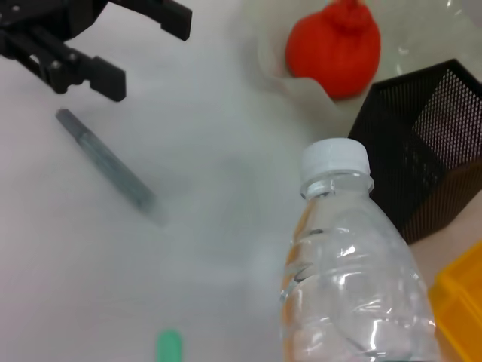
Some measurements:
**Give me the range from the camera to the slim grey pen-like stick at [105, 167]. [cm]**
35.5 cm

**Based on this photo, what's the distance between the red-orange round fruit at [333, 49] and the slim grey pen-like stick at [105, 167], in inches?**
8.5 in

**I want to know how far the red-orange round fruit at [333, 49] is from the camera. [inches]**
15.7 in

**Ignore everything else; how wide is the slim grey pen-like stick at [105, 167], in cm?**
1.5 cm

